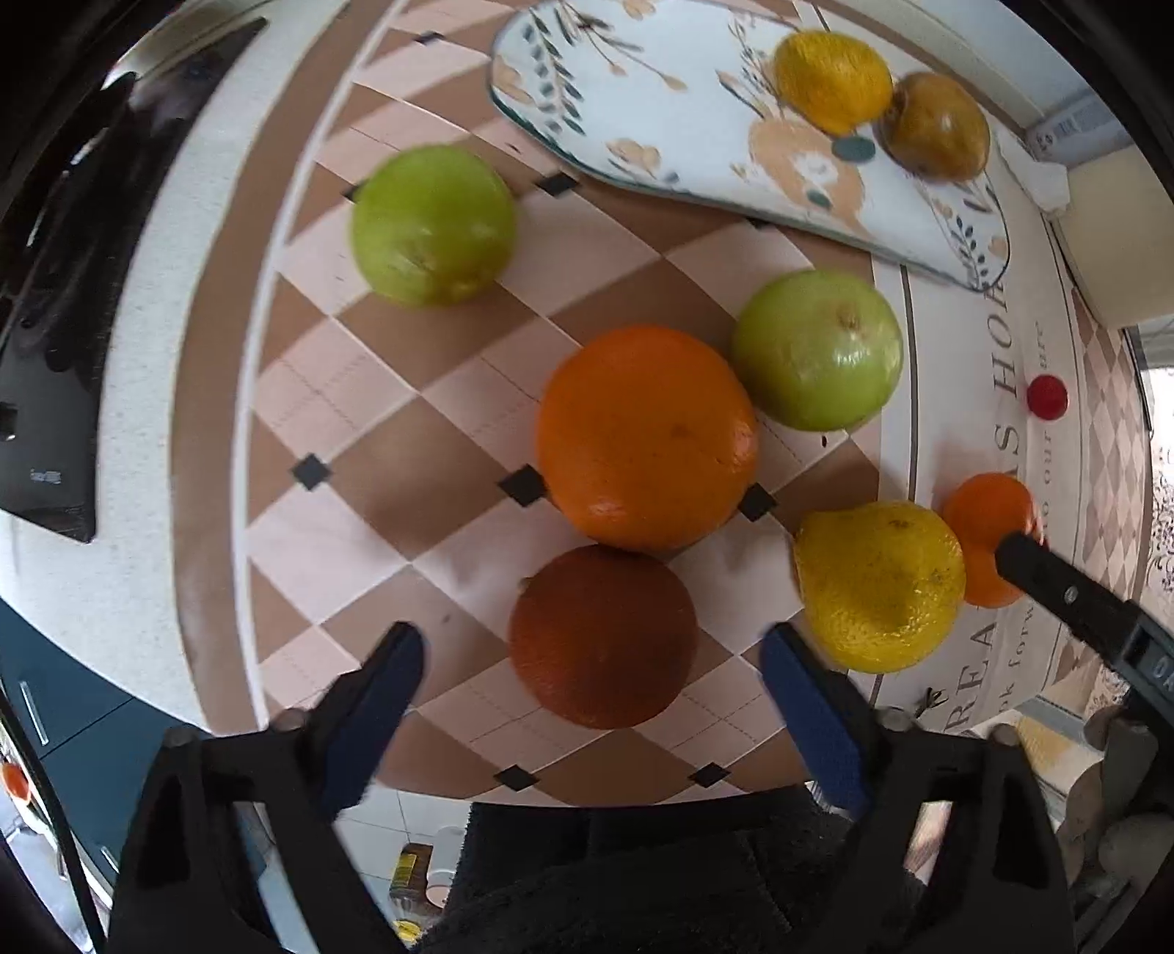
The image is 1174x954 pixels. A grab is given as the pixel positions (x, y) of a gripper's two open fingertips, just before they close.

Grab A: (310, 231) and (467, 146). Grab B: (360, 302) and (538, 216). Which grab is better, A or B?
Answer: B

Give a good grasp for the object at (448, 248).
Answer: [[347, 298], [541, 198]]

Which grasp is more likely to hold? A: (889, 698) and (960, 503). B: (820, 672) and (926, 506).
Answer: B

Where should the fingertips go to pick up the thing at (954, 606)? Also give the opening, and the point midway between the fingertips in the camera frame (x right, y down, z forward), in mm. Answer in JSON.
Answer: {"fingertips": [[828, 690], [905, 472]], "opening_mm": 84, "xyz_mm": [100, 30, 135]}

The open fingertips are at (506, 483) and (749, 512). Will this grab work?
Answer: Yes

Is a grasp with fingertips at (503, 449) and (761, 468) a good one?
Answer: Yes

